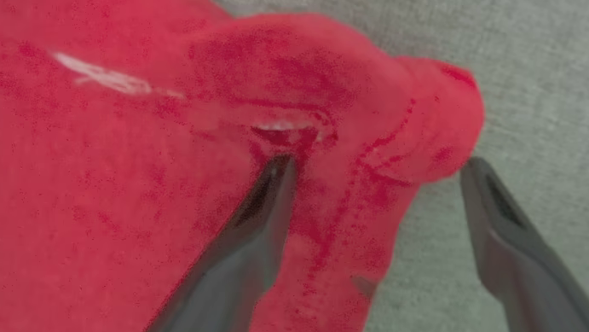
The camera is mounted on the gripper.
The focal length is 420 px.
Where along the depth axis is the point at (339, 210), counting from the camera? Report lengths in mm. Looks like 107 mm.
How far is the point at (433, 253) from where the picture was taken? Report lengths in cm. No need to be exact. The point at (433, 253) sits about 12 cm away.
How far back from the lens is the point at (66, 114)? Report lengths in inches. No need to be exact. That's 4 in.
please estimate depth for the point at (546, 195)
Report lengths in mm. Roughly 114 mm.
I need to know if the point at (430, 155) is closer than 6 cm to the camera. no
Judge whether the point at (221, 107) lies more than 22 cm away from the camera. no
